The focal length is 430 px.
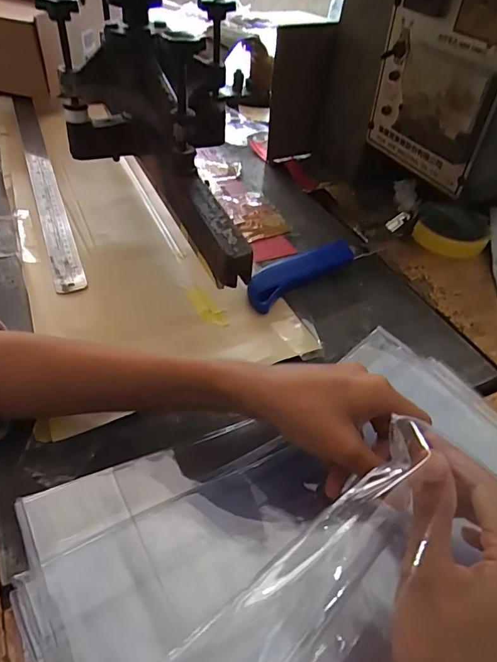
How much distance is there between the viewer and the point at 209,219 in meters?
0.34

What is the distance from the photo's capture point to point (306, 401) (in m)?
0.24

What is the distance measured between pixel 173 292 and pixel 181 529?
225 mm

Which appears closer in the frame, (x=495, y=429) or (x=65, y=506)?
(x=65, y=506)

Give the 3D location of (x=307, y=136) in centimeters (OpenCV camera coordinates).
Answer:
(8.3, -27.6, 61.9)

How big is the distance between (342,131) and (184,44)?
0.36m

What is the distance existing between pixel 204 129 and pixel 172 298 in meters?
0.15

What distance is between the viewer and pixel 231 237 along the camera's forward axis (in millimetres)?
329

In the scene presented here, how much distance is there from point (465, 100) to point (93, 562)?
1.446 ft

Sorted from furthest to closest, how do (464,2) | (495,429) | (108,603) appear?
(464,2) > (495,429) > (108,603)

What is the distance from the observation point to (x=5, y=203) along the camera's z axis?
48.5 cm

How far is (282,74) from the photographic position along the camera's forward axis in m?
0.55

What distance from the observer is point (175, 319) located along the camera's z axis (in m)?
0.39

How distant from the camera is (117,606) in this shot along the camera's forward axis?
0.648 ft

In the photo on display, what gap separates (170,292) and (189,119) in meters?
0.15

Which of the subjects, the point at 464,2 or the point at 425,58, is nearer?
the point at 464,2

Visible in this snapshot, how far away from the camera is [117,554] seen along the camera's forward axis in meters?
0.21

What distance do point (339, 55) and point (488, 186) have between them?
25.0 cm

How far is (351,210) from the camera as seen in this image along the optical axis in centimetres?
54.5

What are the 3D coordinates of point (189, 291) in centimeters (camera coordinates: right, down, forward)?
(-5.5, -3.7, 40.5)

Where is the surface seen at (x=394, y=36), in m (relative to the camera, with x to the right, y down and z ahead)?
(0.145, -0.293, 0.436)

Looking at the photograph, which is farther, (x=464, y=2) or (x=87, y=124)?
(x=87, y=124)

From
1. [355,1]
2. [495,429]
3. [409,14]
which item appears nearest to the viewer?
[495,429]
